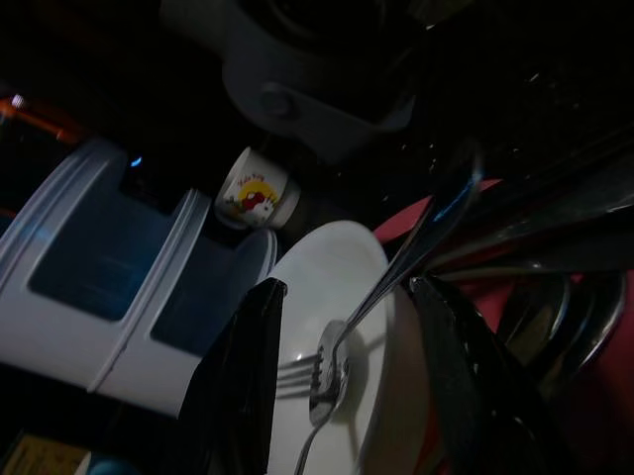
Q1. Report the depth value at the shiny metal fork at (322, 371). In meters, please.
A1. 0.190 m.

Q2. Report the depth value at pixel (302, 216). In meters, please.
A2. 0.430 m.

Q3. Report the depth value at pixel (31, 360). In meters, please.
A3. 0.340 m.

Q4. Report the depth value at pixel (9, 116). In meters, please.
A4. 0.340 m.

Q5. Report the depth value at pixel (428, 330). In meters, please.
A5. 0.095 m.

Q6. Report the depth value at pixel (340, 191). In meters, please.
A6. 0.372 m.

Q7. what is distance of pixel (36, 328) to the camera
In meters, please.
A7. 0.332 m.

Q8. Please give distance of the shiny metal fork at (322, 371) from pixel (36, 328). In meters, please.
A8. 0.278 m.

